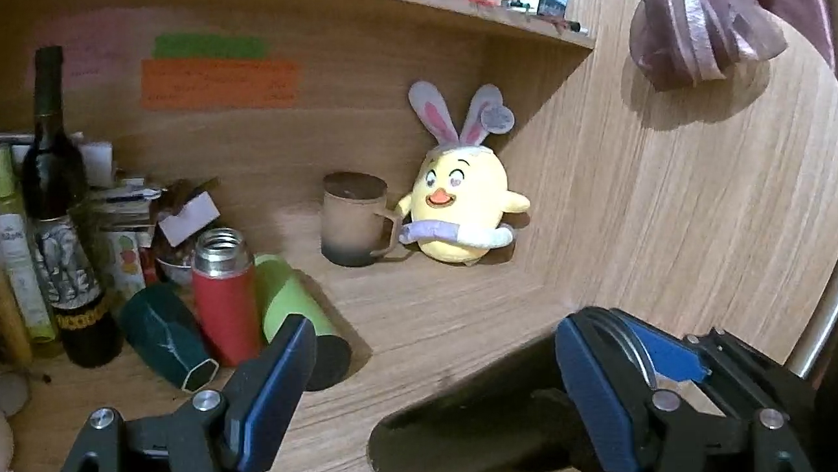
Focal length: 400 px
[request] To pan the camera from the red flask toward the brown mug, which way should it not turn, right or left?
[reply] left
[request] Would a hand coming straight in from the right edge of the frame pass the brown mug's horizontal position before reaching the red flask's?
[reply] yes
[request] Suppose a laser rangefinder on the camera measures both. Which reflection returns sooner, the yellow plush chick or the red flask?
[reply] the red flask
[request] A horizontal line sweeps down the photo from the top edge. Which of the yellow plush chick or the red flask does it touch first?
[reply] the yellow plush chick
